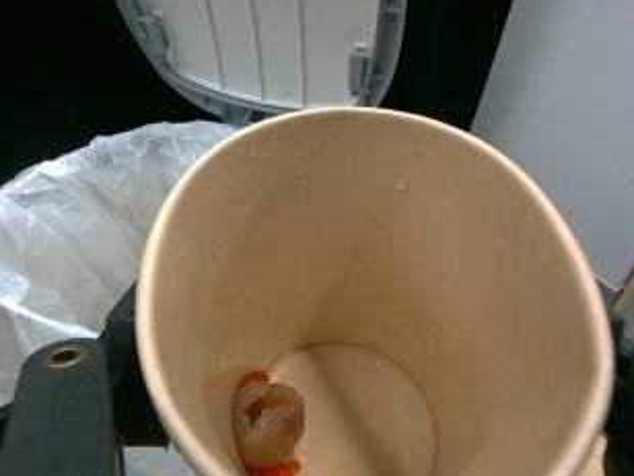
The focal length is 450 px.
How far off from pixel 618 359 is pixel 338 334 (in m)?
0.11

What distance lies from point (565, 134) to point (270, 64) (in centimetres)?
141.6

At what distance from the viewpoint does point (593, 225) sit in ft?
4.74

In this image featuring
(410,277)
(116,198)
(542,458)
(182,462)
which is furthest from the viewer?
(116,198)

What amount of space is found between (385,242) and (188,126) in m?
0.25

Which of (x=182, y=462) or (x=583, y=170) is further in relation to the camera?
(x=583, y=170)

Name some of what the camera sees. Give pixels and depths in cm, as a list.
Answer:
- cup (443, 260): 11.5 cm

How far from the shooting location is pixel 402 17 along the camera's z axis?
23.4 centimetres

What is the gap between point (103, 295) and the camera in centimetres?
31.6

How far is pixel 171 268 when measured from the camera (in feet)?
0.26

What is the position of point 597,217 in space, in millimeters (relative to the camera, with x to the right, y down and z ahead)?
(881, -64, 1428)

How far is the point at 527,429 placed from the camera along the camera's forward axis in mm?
77

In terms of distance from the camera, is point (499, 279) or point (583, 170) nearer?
point (499, 279)

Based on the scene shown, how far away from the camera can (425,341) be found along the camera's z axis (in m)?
0.14

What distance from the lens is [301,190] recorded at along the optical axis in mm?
115

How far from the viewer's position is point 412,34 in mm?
1291

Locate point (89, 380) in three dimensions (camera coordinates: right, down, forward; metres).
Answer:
(-0.032, 0.020, 0.061)

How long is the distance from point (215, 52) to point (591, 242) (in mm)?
1515
